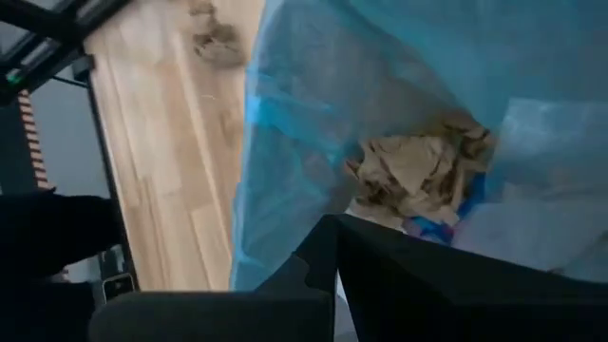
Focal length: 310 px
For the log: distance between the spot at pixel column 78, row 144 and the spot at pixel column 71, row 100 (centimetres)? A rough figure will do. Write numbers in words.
Nine centimetres.
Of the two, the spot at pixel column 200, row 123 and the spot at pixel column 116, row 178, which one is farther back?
The spot at pixel column 116, row 178.
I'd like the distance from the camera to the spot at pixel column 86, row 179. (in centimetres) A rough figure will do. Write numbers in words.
Fifty-seven centimetres.
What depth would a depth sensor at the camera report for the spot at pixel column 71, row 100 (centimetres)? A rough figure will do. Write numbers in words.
Fifty-nine centimetres.
